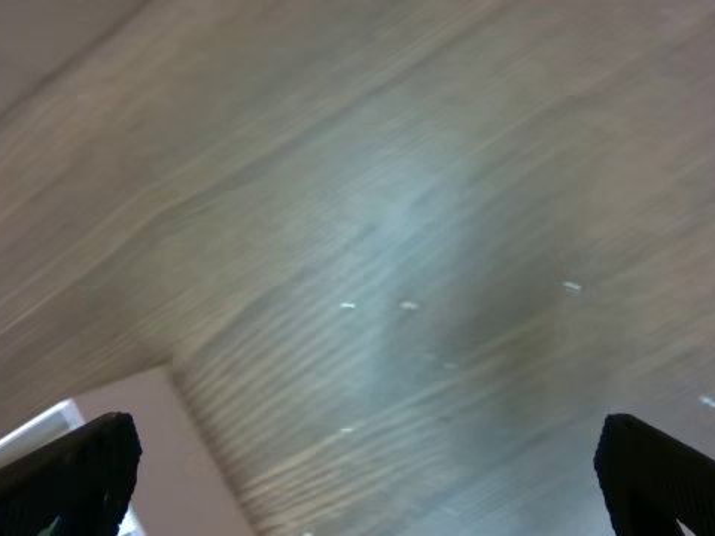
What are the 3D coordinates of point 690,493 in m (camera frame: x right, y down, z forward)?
(0.047, 0.032, 0.068)

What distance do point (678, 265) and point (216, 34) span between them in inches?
15.00

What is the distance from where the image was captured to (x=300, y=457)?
37.0 centimetres

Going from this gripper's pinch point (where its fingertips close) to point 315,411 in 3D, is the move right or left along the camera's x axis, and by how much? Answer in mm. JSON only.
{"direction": "left", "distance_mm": 32}

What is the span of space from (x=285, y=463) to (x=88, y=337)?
0.637 ft

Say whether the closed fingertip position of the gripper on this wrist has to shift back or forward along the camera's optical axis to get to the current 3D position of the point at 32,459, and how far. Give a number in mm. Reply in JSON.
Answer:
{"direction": "back", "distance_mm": 22}

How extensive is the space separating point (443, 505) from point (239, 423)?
166 mm

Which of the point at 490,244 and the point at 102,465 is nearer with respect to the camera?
the point at 102,465

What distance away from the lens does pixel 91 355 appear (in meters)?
0.40

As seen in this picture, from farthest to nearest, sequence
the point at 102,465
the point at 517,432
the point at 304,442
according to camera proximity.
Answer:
1. the point at 304,442
2. the point at 517,432
3. the point at 102,465

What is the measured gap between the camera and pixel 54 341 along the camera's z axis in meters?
0.41

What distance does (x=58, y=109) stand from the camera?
40.4cm

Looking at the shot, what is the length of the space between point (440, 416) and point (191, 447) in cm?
18.9

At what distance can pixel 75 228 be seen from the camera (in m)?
0.40

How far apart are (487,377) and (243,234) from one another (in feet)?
0.70

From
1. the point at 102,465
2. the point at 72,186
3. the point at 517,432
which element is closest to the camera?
the point at 102,465

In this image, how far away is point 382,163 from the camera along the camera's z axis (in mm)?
359

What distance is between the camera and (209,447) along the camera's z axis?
0.38 metres

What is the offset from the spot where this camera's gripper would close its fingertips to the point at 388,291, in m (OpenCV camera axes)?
(0.023, -0.017, 0.263)

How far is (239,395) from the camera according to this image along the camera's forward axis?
37.8cm

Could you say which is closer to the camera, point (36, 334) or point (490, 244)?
point (490, 244)

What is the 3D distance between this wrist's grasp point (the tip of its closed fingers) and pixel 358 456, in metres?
0.29

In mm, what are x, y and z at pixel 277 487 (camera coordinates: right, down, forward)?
(-62, 170, 373)

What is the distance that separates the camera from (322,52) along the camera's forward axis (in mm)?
366

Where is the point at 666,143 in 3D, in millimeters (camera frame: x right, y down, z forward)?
(211, -85, 326)

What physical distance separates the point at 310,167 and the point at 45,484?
0.32 metres

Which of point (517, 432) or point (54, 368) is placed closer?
point (517, 432)
